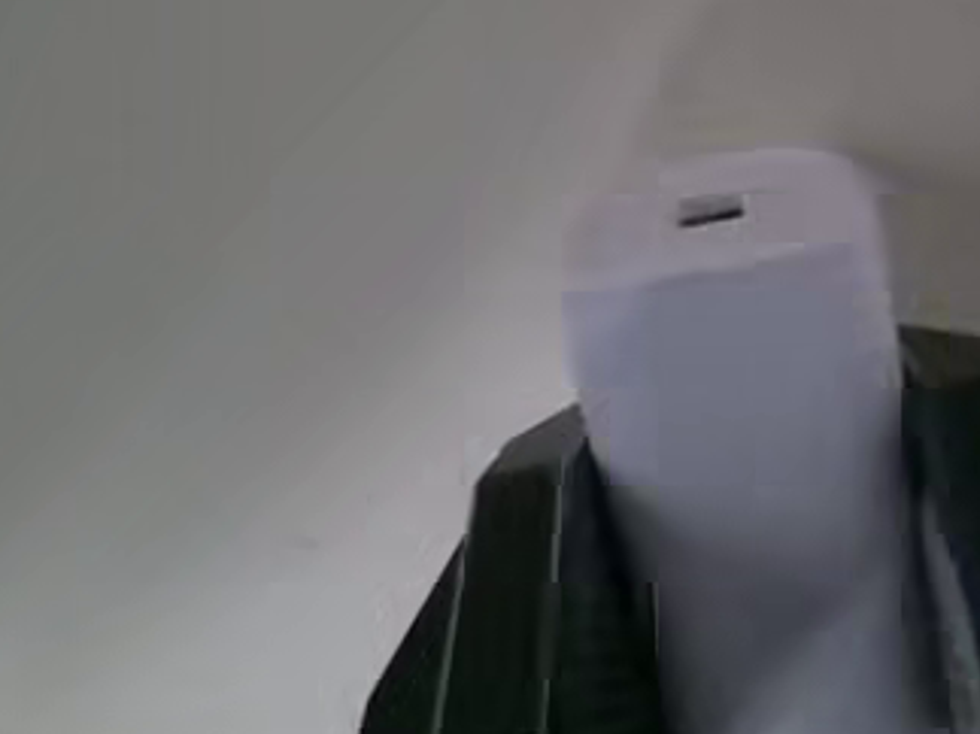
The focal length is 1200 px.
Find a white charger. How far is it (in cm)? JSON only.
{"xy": [756, 447], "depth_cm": 7.8}
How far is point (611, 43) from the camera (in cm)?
10.8
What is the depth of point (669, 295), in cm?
7.7
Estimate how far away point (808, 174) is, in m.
0.08
